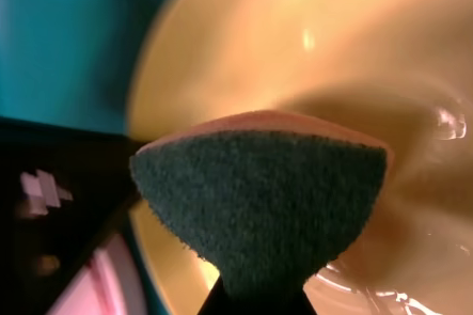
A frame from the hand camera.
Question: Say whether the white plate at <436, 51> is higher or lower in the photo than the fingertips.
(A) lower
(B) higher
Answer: (B)

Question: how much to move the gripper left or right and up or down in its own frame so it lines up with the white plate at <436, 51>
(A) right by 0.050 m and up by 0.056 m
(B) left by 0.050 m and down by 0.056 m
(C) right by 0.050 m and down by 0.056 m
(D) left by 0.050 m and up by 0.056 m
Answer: (A)

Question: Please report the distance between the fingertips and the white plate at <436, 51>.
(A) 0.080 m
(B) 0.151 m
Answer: (A)

